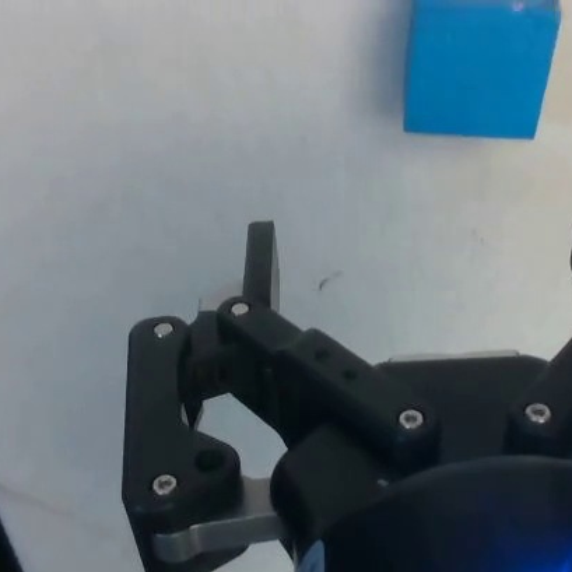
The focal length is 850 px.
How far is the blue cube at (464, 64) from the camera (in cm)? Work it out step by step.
Real size ≈ 5.1 cm
Edge pixels: (407, 61), (549, 70)
Size in the image = √((549 − 407)² + (70 − 61)²) = 142 px
Distance from the camera = focal length × real size / size in the image = 850 × 5.1 / 142 = 30.5 cm
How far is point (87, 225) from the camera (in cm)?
42.6
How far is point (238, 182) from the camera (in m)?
0.403
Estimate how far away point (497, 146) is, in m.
0.380
